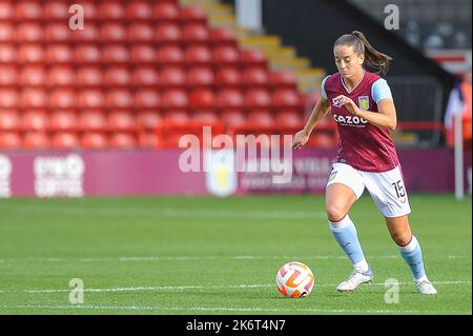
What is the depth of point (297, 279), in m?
9.883
